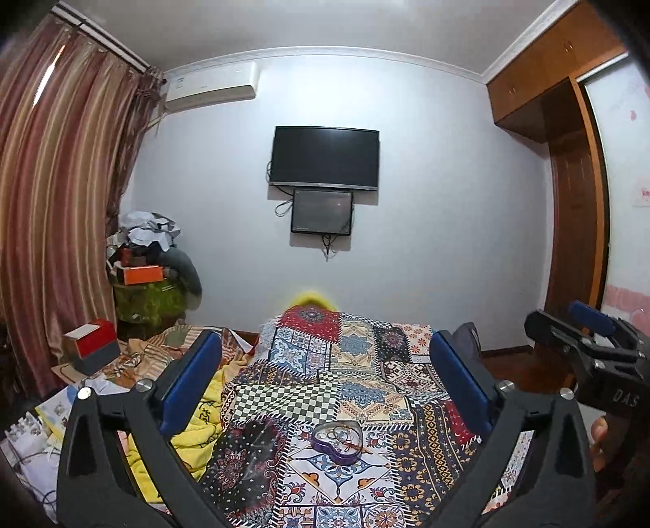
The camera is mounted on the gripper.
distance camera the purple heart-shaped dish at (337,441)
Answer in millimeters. 378 millimeters
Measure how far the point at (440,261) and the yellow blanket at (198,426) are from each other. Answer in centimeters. 173.7 centimeters
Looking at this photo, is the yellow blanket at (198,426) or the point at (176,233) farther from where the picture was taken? The point at (176,233)
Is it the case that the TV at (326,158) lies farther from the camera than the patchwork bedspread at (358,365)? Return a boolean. True
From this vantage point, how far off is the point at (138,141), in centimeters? 154.4 centimeters
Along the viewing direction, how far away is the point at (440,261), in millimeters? 1695 millimeters
